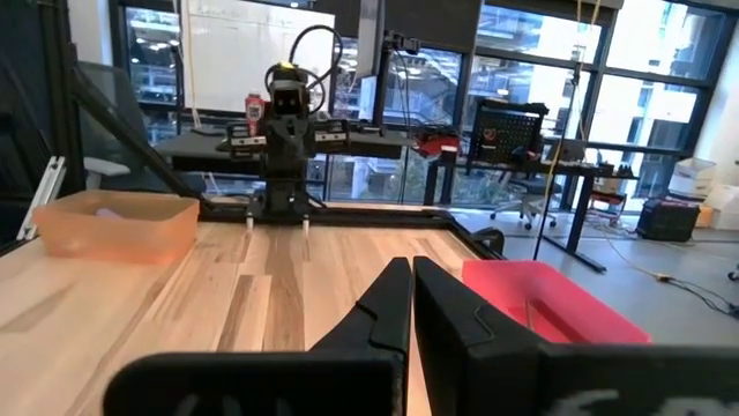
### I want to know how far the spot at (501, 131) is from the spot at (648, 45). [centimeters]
308.7 cm.

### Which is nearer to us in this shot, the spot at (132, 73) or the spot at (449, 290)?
The spot at (449, 290).

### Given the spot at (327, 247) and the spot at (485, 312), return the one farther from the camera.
The spot at (327, 247).

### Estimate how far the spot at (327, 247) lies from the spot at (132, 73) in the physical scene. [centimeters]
335.9 cm.

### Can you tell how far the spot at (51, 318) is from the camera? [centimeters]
39.2 cm.

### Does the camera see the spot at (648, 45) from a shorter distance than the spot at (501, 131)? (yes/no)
No.

